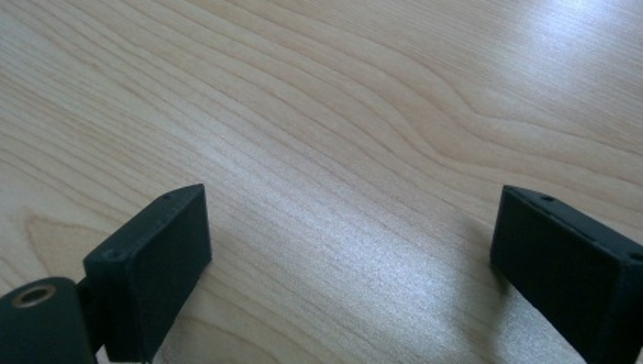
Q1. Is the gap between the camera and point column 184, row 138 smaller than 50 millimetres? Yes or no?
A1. no

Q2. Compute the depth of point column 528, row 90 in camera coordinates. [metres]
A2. It's roughly 0.131 metres from the lens.

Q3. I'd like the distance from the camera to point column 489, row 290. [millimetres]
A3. Roughly 95 millimetres.

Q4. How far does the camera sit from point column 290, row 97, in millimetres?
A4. Estimated at 129 millimetres.

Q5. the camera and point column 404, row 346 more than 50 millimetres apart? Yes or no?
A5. yes

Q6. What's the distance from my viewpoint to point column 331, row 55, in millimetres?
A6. Looks like 140 millimetres.

